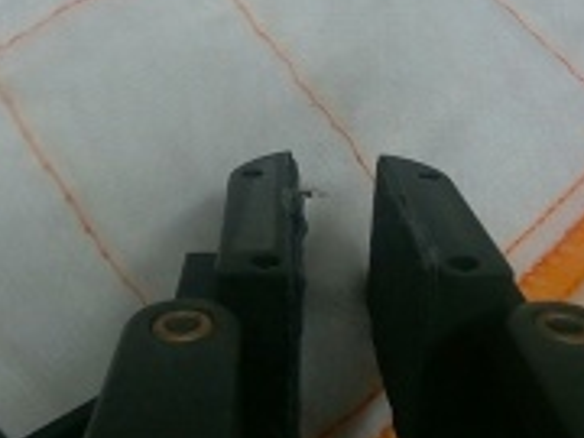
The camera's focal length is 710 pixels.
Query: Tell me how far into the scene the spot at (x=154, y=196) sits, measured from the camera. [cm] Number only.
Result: 12
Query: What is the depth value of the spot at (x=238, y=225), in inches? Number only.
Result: 3
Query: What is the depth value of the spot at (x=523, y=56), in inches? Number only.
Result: 5
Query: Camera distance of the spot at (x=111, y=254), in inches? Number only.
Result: 4
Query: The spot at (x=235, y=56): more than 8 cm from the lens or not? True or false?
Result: true
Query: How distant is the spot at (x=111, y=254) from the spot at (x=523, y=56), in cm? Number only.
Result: 9
